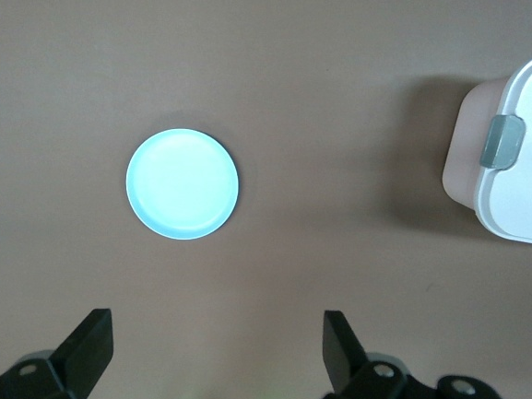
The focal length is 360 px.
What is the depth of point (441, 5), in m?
0.54
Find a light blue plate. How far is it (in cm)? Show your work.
Pixel: (183, 181)
Edges: (126, 184), (238, 184)
Size in the image = 238 - 126 = 112 px
True size ≈ 18.5 cm
Depth = focal length · true size / size in the image = 360 · 18.5 / 112 = 59.5 cm
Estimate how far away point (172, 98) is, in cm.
57.9
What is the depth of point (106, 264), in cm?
64.2
